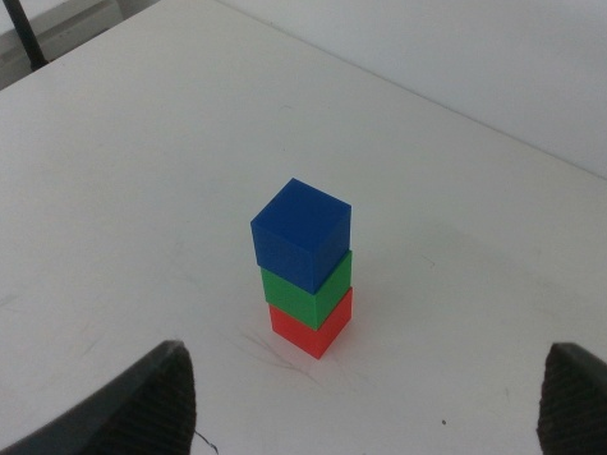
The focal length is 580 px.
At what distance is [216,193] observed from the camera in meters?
0.606

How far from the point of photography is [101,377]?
478 millimetres

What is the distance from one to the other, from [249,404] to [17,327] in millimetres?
214

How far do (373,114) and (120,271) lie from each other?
13.37 inches

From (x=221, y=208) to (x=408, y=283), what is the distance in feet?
0.666

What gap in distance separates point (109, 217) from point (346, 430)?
31.4 centimetres

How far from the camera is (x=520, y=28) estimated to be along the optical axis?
0.574m

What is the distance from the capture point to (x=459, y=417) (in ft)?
1.478

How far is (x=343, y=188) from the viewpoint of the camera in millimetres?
610

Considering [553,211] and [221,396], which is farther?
[553,211]

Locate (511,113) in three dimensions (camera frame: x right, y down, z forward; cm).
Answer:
(23.5, -12.9, 64.3)

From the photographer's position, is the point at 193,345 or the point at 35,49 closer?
the point at 193,345

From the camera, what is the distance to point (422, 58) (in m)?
0.676

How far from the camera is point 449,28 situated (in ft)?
2.058

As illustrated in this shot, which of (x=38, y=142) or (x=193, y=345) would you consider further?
(x=38, y=142)

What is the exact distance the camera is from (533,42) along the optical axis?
0.574 m

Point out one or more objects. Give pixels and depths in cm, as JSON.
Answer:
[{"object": "dark stand leg", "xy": [21, 30], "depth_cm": 78.0}]

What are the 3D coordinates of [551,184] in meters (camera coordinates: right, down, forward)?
(0.267, -0.046, 0.612)
